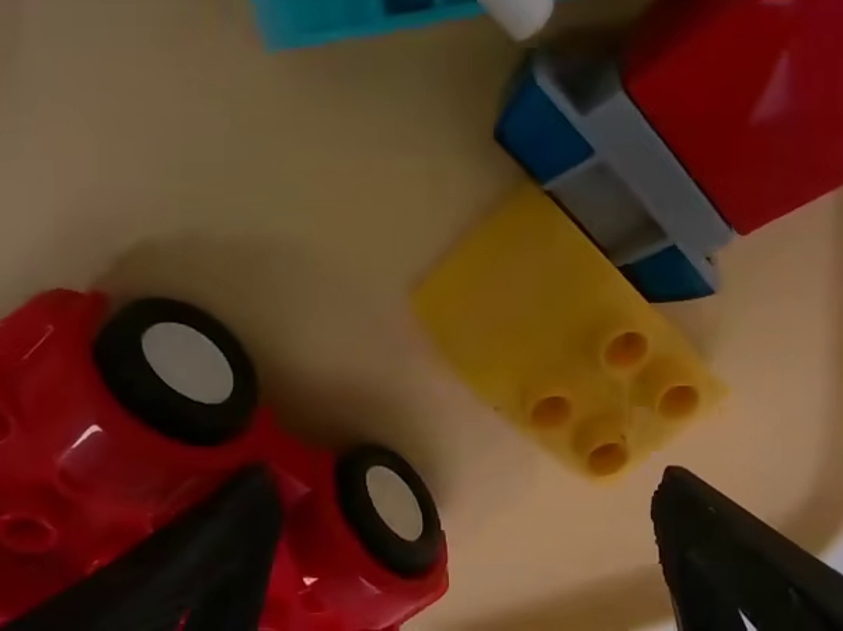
Operator: In the image from the wrist camera, what shift lines the gripper up on the yellow block at 540,328?
Robot: Right: 1.3 cm; up: 2.7 cm
Operator: What's the straight-line gap from fingertip to the red car at 84,497?
Robot: 5.7 cm
Operator: How far forward along the tool axis does the yellow block at 540,328 sit relative to the gripper's fingertips?
Robot: 1.2 cm
